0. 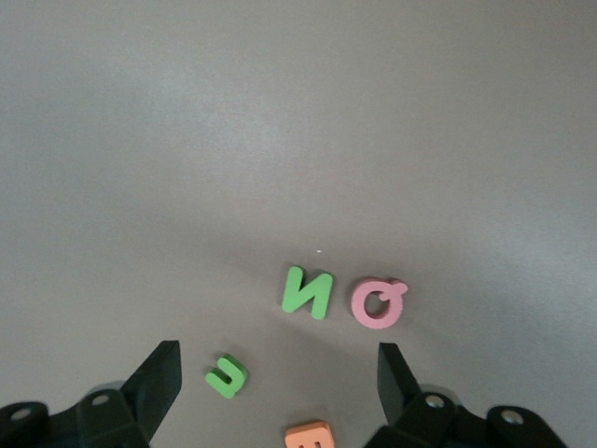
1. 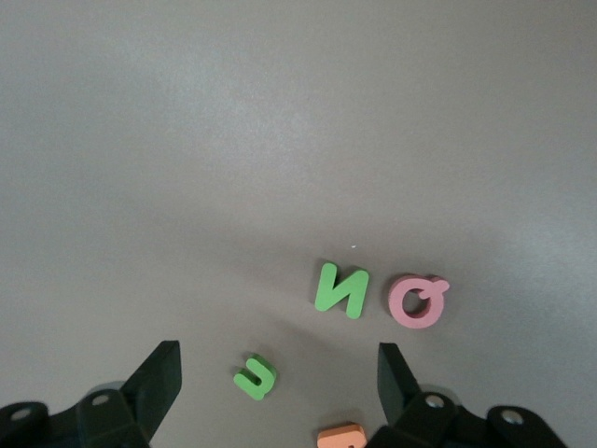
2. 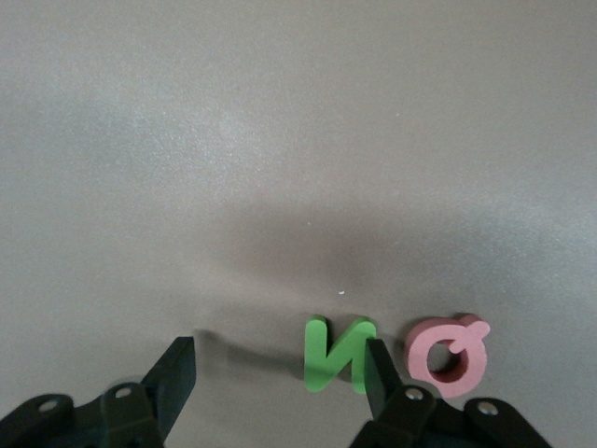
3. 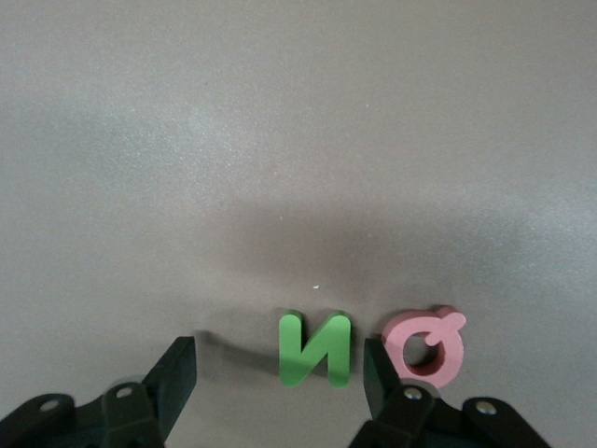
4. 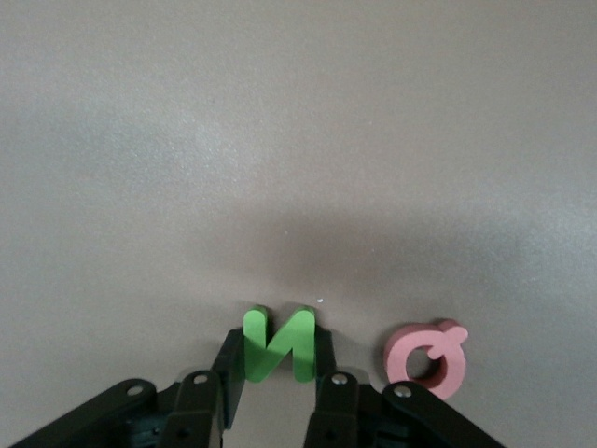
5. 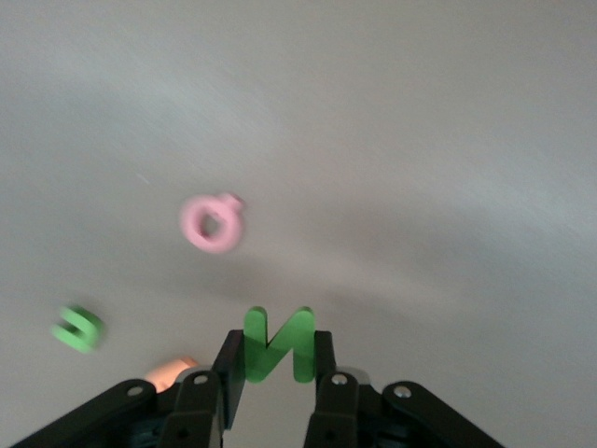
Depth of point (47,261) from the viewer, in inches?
~9.4 inches

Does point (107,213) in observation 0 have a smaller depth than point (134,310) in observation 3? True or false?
False

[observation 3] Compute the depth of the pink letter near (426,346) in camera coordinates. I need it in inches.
~6.2 inches

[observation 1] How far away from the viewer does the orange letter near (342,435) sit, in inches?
~9.4 inches

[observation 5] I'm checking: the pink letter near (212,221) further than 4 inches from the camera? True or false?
True

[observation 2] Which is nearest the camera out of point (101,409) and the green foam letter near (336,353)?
Point (101,409)

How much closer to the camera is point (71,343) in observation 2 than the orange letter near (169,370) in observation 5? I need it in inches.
2.9 inches

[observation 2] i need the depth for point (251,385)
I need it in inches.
~6.4 inches

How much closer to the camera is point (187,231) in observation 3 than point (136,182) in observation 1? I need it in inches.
3.6 inches

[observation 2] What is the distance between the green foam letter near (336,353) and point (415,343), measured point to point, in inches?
~1.3 inches

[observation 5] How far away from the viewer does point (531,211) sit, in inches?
~8.6 inches

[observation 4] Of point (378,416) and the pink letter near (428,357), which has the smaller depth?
Point (378,416)

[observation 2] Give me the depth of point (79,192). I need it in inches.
~6.2 inches

